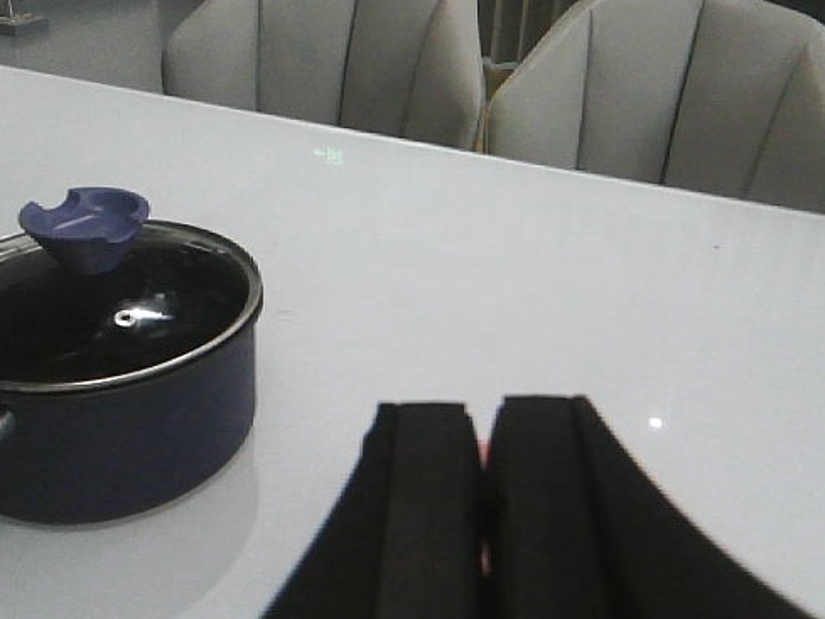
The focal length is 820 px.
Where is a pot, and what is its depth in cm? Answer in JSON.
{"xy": [149, 297], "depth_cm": 50.4}
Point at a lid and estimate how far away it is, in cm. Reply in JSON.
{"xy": [21, 322], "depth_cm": 47.2}
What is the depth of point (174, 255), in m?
0.523
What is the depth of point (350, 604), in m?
0.077
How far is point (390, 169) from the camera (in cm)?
87.2
